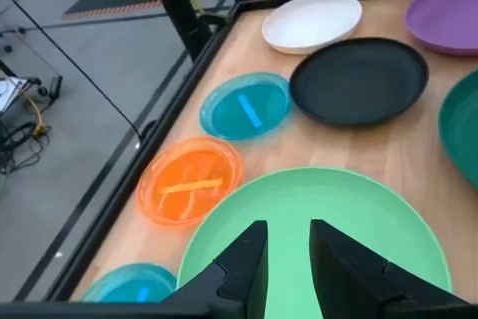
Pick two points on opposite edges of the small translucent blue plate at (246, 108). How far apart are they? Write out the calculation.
Real size ≈ 15.3 cm
Edges: (200, 118), (289, 96)
Size in pixels = sqrt((289 - 200)^2 + (118 - 96)^2) = 92 px
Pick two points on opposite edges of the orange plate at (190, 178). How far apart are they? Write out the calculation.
Real size ≈ 15.9 cm
Edges: (147, 217), (228, 143)
Size in pixels = sqrt((228 - 147)^2 + (217 - 143)^2) = 110 px
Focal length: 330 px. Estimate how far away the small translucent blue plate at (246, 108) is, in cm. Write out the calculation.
Depth = focal length * real size / size in pixels = 330 * 15.3 / 92 = 54.9 cm
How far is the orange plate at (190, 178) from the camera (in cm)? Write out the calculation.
Depth = focal length * real size / size in pixels = 330 * 15.9 / 110 = 47.7 cm
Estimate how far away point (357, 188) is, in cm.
36.1
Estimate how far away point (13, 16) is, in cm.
357.0
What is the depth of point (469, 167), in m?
0.36
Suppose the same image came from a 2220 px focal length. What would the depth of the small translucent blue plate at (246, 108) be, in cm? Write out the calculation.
Depth = focal length * real size / size in pixels = 2220 * 15.3 / 92 = 369.2 cm
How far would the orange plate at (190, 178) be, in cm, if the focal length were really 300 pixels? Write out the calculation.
Depth = focal length * real size / size in pixels = 300 * 15.9 / 110 = 43.4 cm
